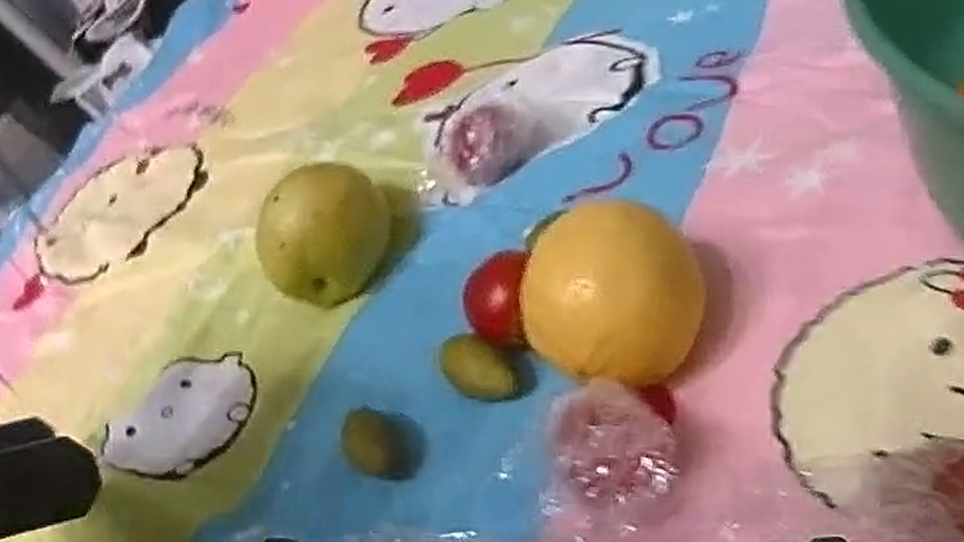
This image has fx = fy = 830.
Suppose a pointer is wrongly resting on the yellow round fruit @ (613, 291) instead of the plastic-wrapped red fruit @ (961, 519). To fix it, should it slide right or left in the picture?
[1] left [2] right
Answer: 2
If this photo were printed on thin paper and held up to a light, would the plastic-wrapped red fruit @ (961, 519) look to the left or right of the yellow round fruit @ (613, 291) when seen from the back?
[1] right [2] left
Answer: 2
